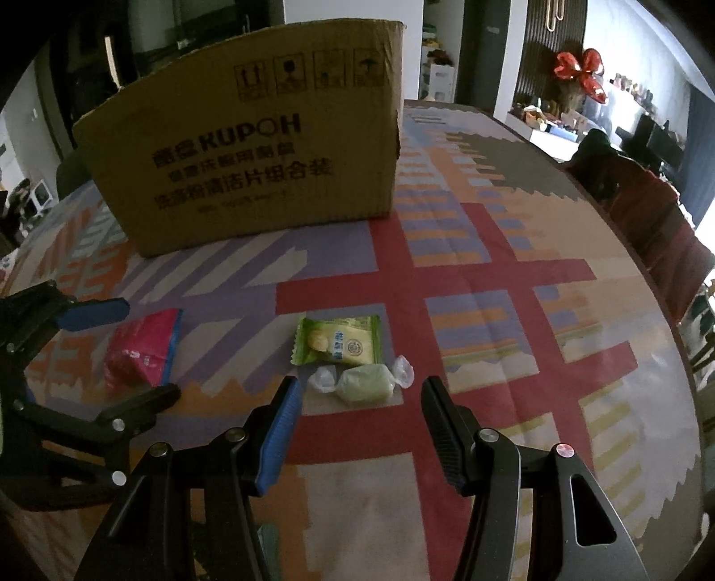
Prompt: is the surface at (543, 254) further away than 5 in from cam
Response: Yes.

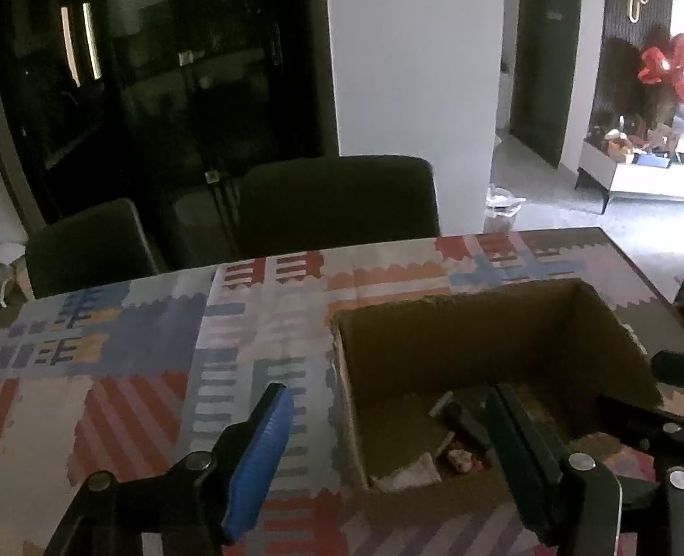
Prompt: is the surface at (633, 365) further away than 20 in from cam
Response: No.

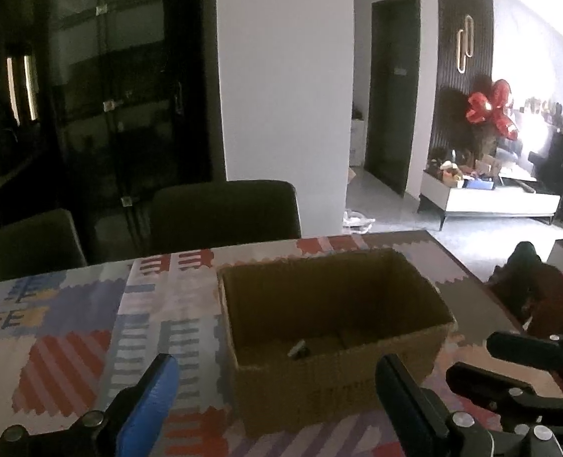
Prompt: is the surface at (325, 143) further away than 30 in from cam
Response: Yes.

